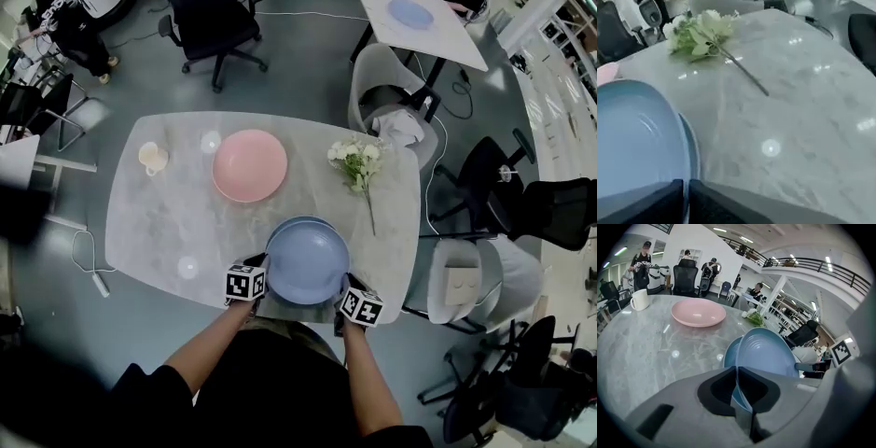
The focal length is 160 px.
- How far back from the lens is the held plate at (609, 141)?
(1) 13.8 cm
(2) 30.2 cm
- (1)
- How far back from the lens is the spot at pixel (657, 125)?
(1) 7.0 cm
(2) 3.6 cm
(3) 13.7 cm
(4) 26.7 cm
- (3)
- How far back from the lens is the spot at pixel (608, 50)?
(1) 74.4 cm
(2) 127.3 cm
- (2)
